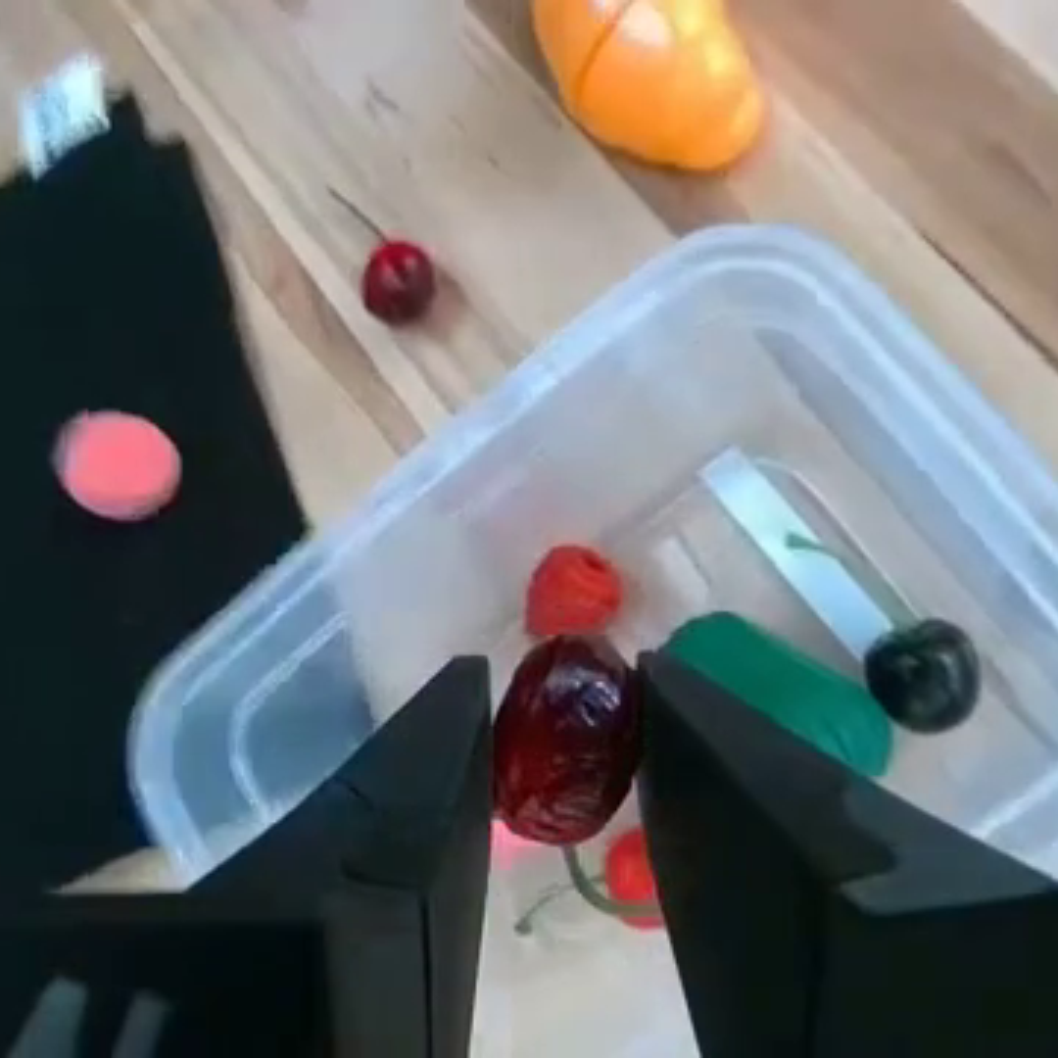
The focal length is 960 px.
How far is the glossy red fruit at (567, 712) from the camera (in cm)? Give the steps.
Physical size ≈ 2.2 cm
Edge pixels: (567, 639), (567, 844)
Size in the image = 844 − 639 = 205 px
Depth = focal length × physical size / size in the image = 960 × 2.2 / 205 = 10.3 cm
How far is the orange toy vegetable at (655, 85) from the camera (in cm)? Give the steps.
Physical size ≈ 5.2 cm
Edge pixels: (556, 85), (759, 85)
Size in the image = 759 − 556 = 203 px
Depth = focal length × physical size / size in the image = 960 × 5.2 / 203 = 24.6 cm
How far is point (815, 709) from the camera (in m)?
0.207
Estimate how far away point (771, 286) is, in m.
0.170
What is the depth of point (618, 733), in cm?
9.9
